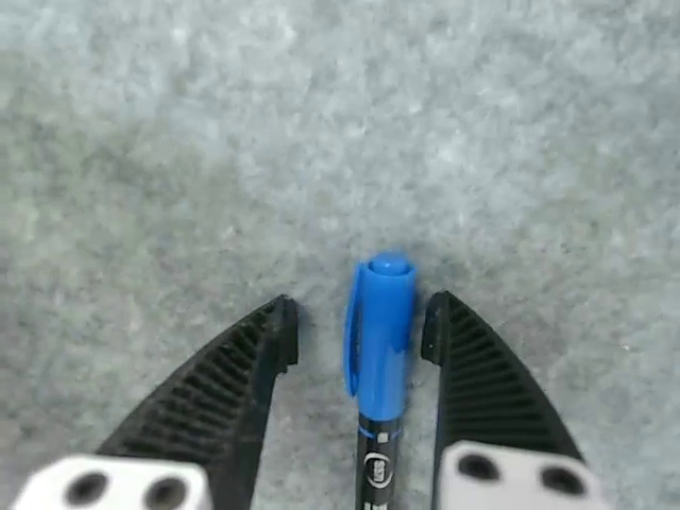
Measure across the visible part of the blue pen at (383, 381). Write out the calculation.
Actual size ≈ 1.5 cm
Edge pixels: (345, 378), (405, 384)
Size in the image = sqrt((405 - 345)^2 + (384 - 378)^2) = 60 px
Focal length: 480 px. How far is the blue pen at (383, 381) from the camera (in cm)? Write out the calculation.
Distance from the camera = focal length * actual size / size in the image = 480 * 1.5 / 60 = 12.0 cm
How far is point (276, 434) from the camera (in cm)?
13.2
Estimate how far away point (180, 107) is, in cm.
10.2
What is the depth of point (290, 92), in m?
0.10
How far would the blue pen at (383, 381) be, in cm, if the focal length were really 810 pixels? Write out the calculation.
Distance from the camera = focal length * actual size / size in the image = 810 * 1.5 / 60 = 20.2 cm
